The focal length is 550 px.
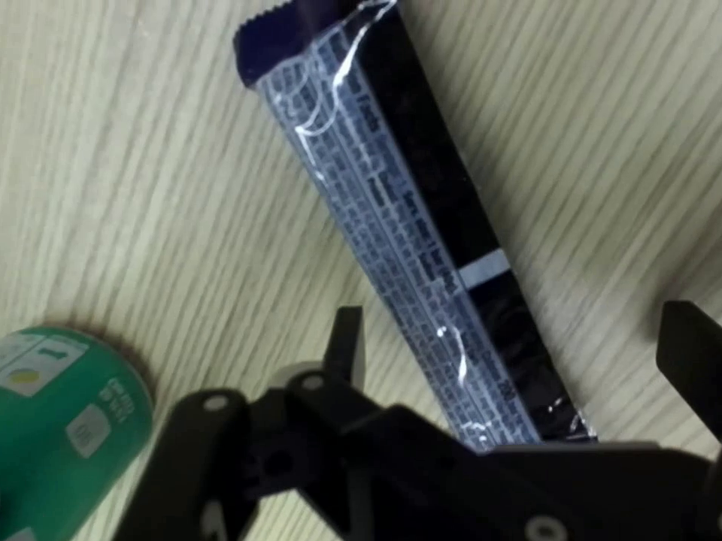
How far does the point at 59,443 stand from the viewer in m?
0.15

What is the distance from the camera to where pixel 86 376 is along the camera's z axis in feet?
0.55

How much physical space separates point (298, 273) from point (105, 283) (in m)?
0.06

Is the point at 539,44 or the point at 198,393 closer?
the point at 198,393

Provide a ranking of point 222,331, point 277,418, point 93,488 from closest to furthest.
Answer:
point 277,418 < point 93,488 < point 222,331

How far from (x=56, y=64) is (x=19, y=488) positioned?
10.8 centimetres

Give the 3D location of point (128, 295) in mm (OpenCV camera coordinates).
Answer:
(-73, 8, 181)

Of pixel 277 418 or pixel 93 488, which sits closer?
pixel 277 418

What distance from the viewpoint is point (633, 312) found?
0.16m

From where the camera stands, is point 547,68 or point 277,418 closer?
point 277,418

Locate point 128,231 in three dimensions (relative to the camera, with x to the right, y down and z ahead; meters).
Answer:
(-0.069, -0.012, 0.172)

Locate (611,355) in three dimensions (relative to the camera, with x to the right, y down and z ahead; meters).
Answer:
(0.078, 0.026, 0.164)

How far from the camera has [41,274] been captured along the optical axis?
18.2 centimetres

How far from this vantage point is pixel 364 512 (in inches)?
3.74

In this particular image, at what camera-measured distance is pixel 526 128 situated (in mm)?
143

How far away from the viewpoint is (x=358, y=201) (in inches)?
5.37

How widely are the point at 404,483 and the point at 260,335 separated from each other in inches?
4.08

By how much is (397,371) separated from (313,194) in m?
0.06

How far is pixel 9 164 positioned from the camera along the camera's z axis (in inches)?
6.65

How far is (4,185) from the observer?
0.17m

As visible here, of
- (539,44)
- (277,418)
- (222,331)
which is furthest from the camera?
(222,331)

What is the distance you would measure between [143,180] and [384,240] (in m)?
0.08
